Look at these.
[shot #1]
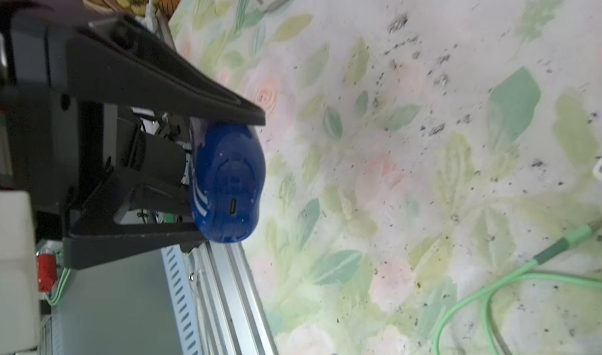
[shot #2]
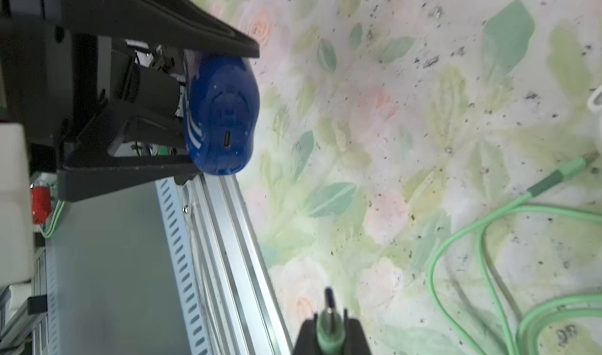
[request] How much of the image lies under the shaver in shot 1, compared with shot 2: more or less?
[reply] Less
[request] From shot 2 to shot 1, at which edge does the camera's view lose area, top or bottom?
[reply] Bottom
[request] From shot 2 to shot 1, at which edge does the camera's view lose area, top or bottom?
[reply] Bottom
